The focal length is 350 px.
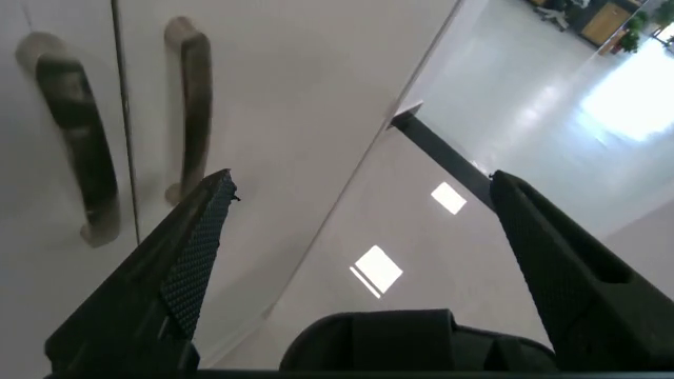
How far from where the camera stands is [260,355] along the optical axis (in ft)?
2.40
